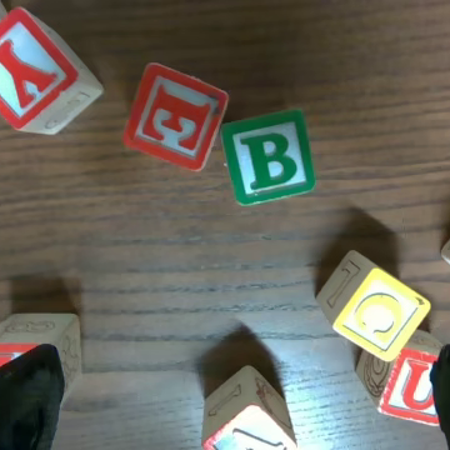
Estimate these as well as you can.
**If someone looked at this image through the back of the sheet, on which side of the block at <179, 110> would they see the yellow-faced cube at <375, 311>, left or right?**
Left

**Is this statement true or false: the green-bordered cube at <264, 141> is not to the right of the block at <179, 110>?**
False

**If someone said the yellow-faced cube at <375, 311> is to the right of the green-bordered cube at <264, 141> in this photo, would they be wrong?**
No

